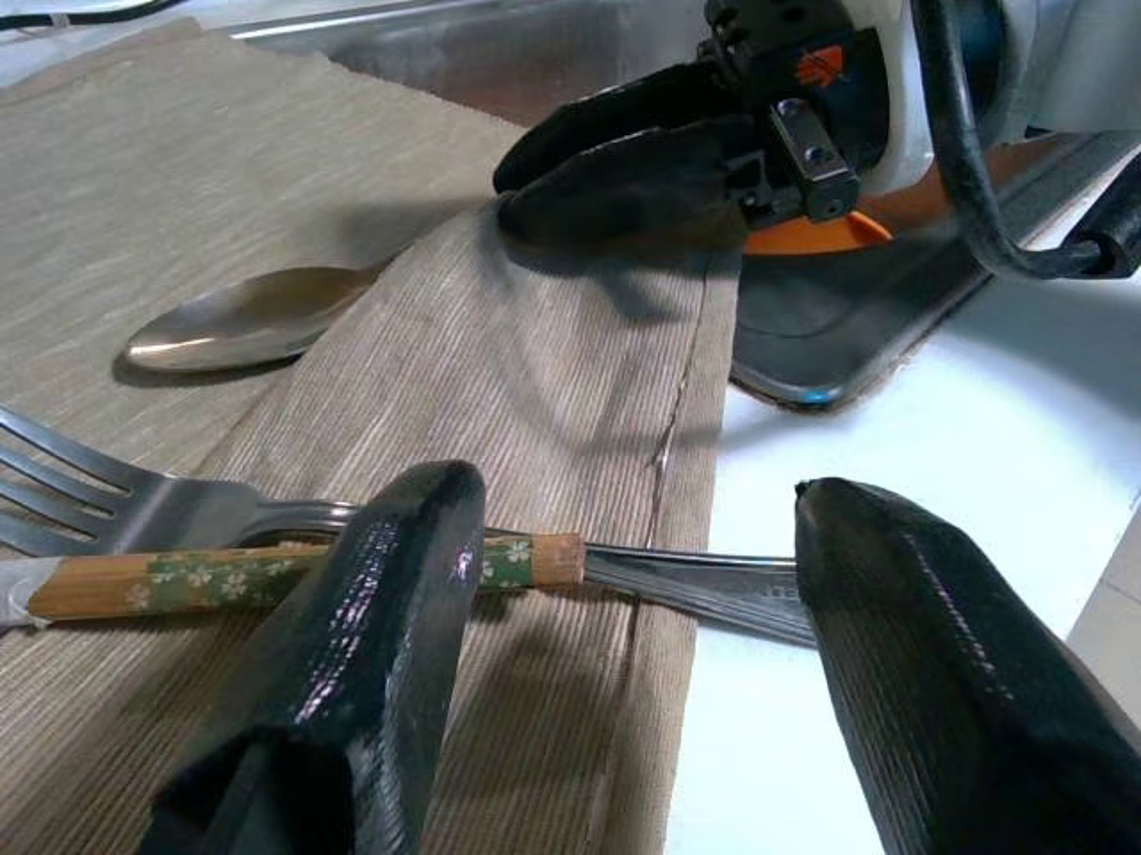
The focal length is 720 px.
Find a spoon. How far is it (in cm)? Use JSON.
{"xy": [262, 319], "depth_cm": 20.2}
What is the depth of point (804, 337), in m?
0.208
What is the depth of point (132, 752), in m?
0.112
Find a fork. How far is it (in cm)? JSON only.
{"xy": [139, 508], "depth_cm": 14.8}
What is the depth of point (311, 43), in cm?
40.9
